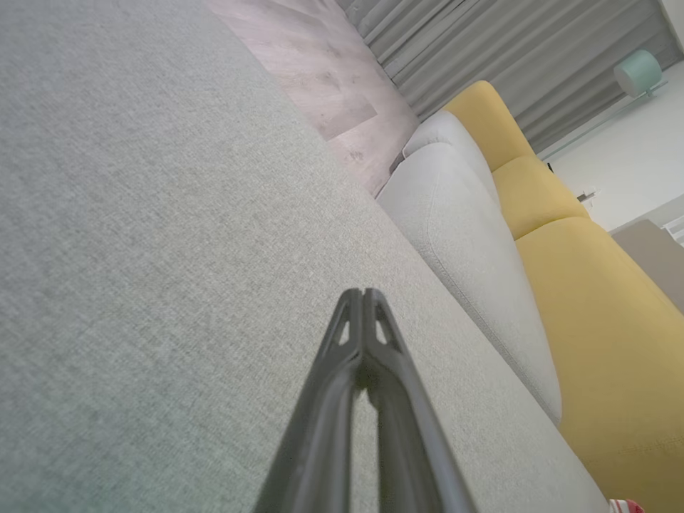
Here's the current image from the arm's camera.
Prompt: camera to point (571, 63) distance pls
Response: Approx. 291.5 centimetres

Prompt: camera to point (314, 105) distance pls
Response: Approx. 147.6 centimetres

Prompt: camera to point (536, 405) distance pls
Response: Approx. 46.3 centimetres

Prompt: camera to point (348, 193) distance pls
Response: Approx. 34.0 centimetres

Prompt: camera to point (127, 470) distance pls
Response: Approx. 10.7 centimetres

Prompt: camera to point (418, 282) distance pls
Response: Approx. 34.7 centimetres

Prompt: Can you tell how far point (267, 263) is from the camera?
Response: Approx. 19.5 centimetres

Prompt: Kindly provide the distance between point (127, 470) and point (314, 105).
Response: Approx. 153.6 centimetres

